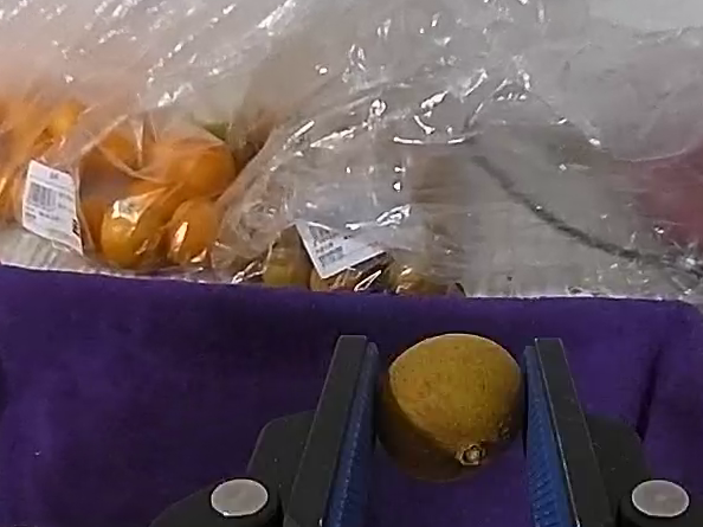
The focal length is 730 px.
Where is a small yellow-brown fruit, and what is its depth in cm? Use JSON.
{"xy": [451, 392], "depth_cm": 10.5}
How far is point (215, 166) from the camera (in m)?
0.344
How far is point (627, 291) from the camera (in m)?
0.287
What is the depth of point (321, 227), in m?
0.306
